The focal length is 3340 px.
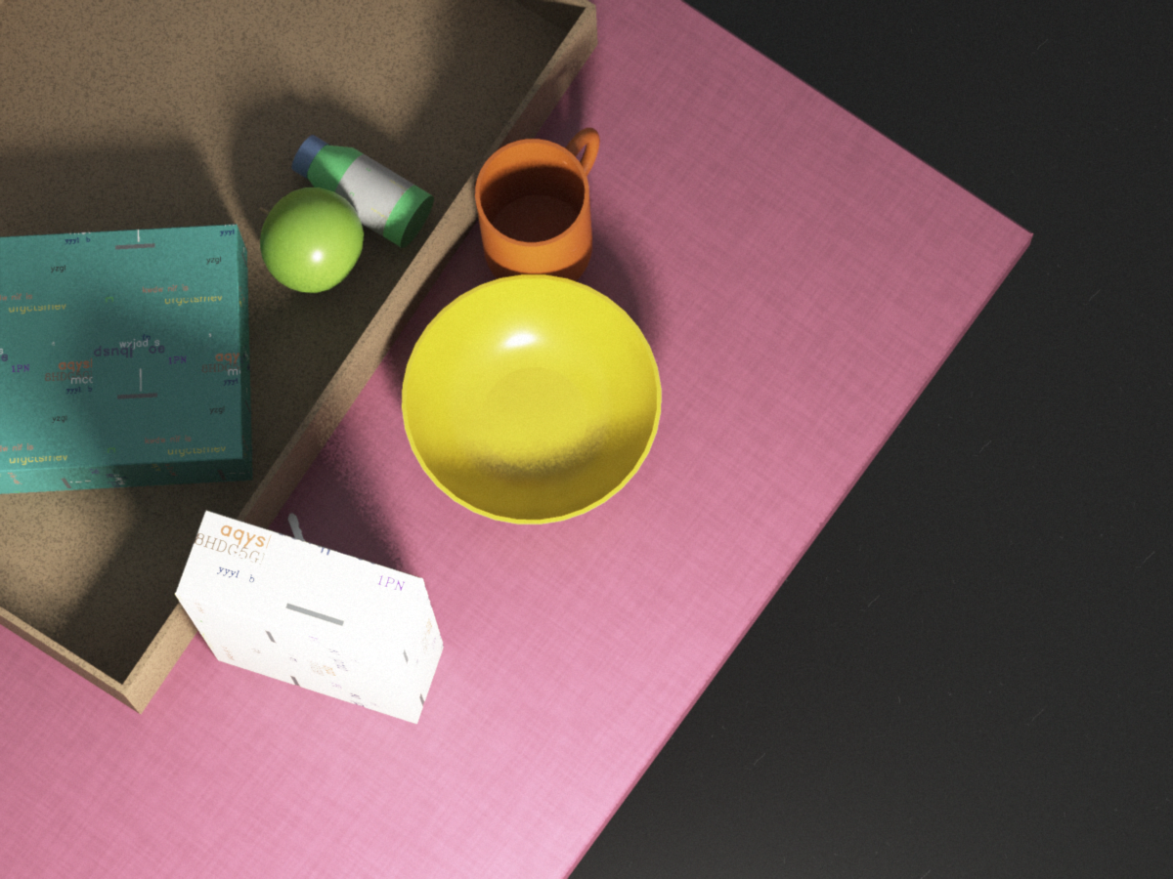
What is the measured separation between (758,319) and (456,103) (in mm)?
278

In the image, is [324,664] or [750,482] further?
[750,482]

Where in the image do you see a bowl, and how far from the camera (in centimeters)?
[531, 399], 241.1 centimeters

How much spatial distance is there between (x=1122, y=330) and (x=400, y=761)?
1235 mm

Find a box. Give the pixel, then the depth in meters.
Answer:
(312,616), 2.152 meters

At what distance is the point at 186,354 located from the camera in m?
2.362

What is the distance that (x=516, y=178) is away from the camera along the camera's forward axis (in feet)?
7.901

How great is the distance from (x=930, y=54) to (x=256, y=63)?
1.111m

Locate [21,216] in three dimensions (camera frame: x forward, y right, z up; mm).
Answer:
(2458, -416, 164)

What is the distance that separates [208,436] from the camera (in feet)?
7.695

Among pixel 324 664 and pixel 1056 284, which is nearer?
pixel 324 664

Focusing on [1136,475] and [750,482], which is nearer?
[750,482]

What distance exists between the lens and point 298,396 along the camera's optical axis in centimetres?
241.7

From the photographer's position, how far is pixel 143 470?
2.358 metres

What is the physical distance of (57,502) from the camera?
2.400m

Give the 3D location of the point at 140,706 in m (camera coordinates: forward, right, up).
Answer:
(2.347, -0.314, -0.188)

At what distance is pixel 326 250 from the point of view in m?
2.370

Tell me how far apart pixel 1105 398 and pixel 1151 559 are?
0.552 feet

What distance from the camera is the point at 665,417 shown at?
2.410 m
